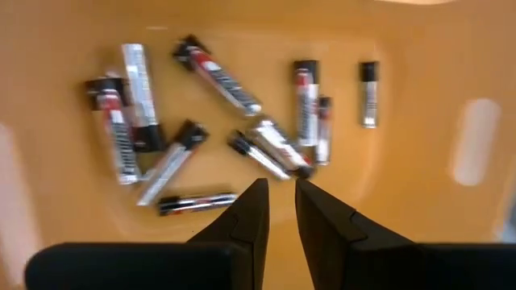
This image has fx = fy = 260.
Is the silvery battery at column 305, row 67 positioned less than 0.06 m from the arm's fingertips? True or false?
false
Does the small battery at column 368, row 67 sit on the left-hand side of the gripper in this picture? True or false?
false
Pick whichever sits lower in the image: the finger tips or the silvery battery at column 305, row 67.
The finger tips are lower in the image.
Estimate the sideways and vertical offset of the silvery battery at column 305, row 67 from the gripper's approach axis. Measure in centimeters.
It's 1.6 cm right and 4.8 cm up.
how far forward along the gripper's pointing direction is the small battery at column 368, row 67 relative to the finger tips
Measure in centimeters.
Still 8.2 cm.
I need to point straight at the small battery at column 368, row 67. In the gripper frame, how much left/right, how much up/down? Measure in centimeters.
Go 6.0 cm right and 4.7 cm up.
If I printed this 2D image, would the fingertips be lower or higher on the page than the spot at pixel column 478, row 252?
In the 2D image, the fingertips appear higher than the spot at pixel column 478, row 252.
